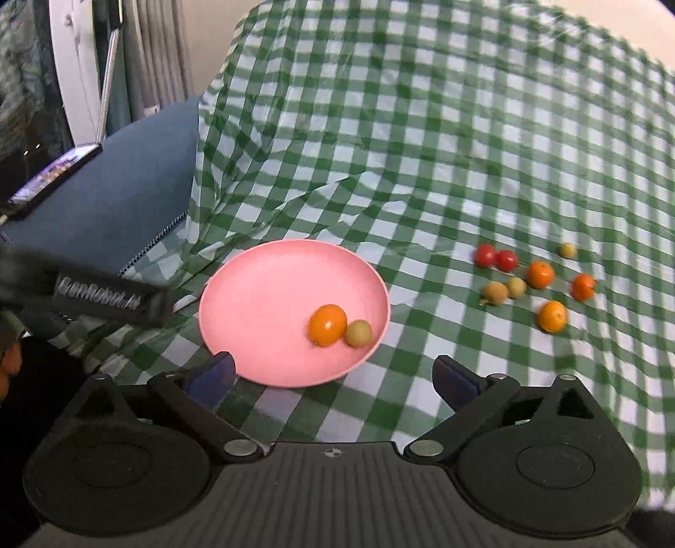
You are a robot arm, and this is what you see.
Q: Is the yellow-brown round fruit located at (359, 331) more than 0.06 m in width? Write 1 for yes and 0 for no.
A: 0
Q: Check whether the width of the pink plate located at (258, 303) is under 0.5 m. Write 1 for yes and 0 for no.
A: 1
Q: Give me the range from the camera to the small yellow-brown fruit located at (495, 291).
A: 34.3 cm or so.
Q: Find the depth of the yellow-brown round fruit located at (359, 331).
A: About 29.6 cm.
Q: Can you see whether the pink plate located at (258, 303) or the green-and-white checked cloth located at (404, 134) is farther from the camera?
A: The green-and-white checked cloth, it's more distant.
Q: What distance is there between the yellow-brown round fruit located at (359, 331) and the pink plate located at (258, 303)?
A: Somewhere around 12.1 cm.
